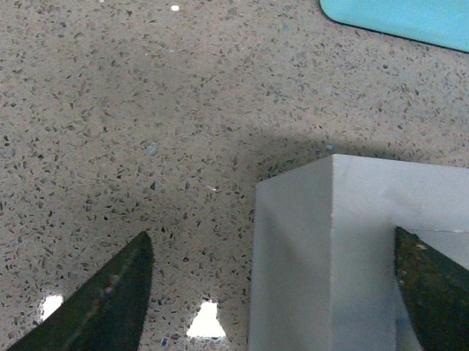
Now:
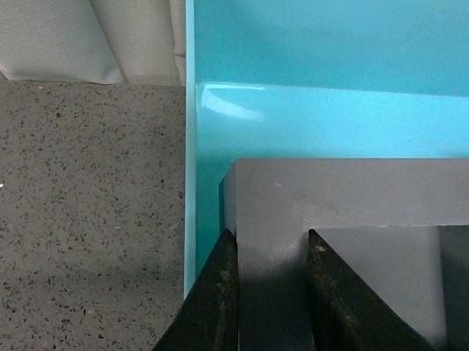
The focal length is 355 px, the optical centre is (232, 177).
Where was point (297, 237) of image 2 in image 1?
moved
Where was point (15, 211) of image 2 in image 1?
out of view
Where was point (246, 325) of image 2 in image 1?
moved
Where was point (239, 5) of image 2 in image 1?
out of view
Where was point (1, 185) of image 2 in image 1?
out of view
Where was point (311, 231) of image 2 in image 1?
on the gripper
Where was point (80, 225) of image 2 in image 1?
out of view
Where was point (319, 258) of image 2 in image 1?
on the gripper
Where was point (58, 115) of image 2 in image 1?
out of view
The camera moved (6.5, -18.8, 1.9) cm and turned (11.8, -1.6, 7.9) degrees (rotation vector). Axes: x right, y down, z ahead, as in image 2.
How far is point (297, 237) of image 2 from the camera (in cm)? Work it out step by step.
Same point in image 1: it moved, so can't triangulate
Depth by eye ≈ 9.4 cm
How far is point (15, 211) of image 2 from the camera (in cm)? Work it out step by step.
Same point in image 1: out of view, so can't triangulate
Depth by eye ≈ 21.7 cm
